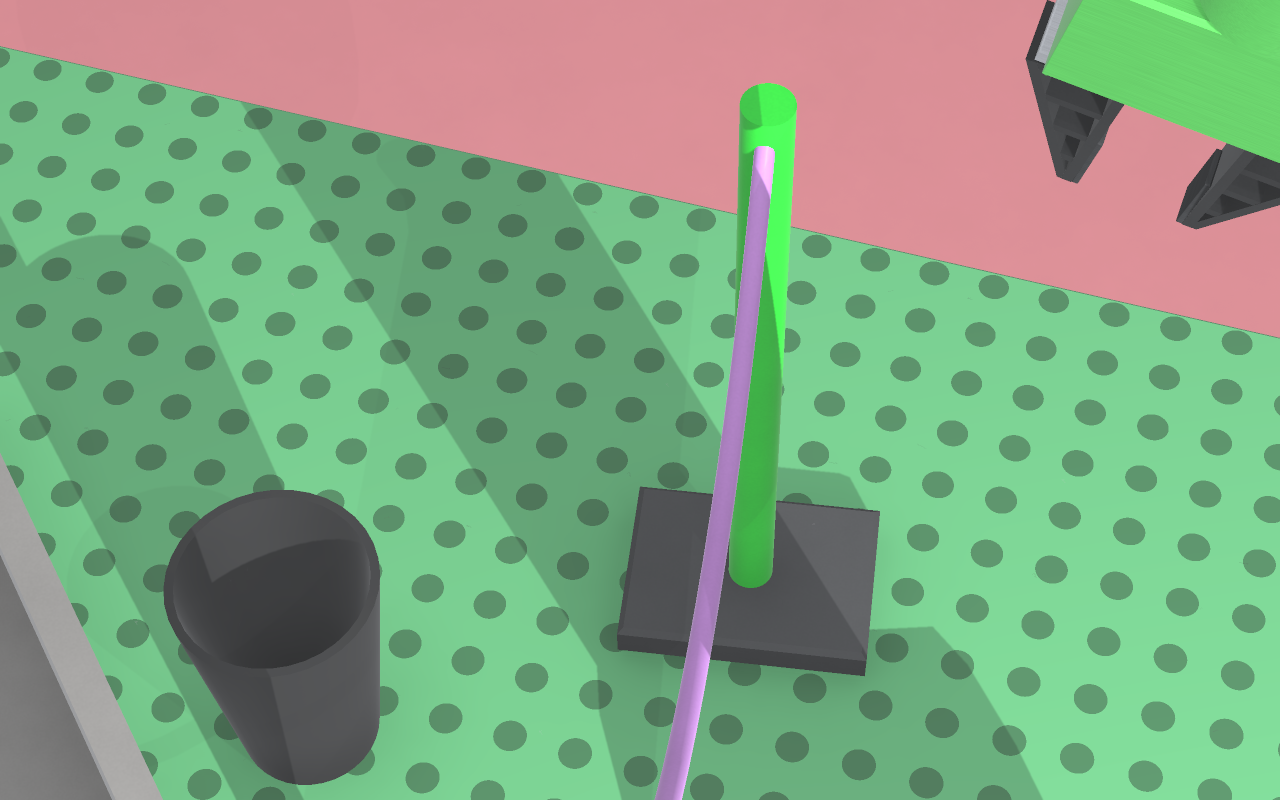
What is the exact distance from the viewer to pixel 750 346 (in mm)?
669

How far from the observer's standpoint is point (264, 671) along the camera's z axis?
0.766 meters

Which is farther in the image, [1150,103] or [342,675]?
[342,675]

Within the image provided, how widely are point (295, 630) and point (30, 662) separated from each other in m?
0.099

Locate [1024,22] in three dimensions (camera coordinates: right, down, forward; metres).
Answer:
(0.341, -0.335, 2.212)

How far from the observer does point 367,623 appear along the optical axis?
77.8cm

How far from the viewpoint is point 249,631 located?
84.5cm

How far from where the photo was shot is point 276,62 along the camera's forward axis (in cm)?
220.1

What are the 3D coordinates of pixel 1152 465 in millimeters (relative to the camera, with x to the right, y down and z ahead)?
(189, 24, 918)

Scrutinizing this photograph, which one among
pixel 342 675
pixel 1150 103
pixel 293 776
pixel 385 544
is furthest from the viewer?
pixel 385 544

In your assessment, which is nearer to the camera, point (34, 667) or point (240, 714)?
point (240, 714)

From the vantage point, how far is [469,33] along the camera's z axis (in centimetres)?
221.6

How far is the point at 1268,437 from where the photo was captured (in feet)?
3.032

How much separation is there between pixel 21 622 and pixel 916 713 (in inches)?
12.50

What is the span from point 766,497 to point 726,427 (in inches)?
6.83

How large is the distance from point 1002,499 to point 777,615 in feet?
0.336

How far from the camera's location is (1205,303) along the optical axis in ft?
6.677

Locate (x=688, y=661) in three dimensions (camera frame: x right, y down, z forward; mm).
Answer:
(12, 62, 592)

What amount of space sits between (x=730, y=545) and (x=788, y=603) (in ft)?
0.101

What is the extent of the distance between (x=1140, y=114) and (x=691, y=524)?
1.357 metres

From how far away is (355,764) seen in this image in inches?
33.59

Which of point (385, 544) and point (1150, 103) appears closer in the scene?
point (1150, 103)

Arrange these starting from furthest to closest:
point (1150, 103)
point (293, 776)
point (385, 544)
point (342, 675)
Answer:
point (385, 544)
point (293, 776)
point (342, 675)
point (1150, 103)
